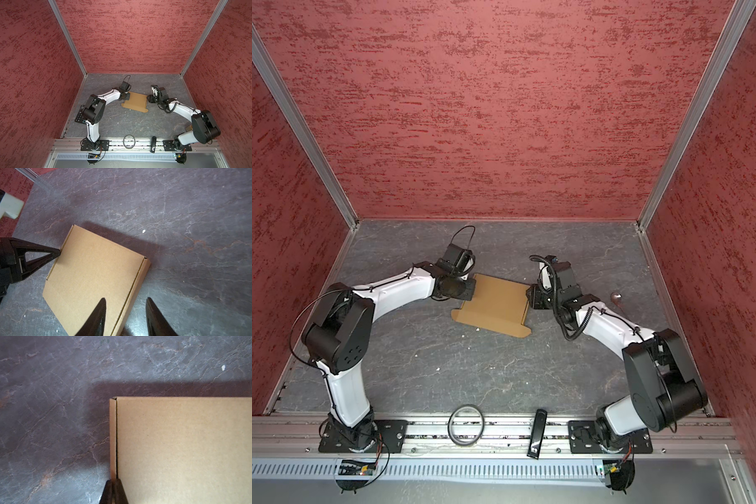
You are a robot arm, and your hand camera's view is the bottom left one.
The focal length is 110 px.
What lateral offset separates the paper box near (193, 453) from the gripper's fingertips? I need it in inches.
Right: 3.1 inches.
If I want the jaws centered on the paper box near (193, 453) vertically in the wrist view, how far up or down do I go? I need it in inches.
Up: 0.7 inches.
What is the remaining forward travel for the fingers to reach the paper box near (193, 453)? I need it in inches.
Approximately 0.7 inches.
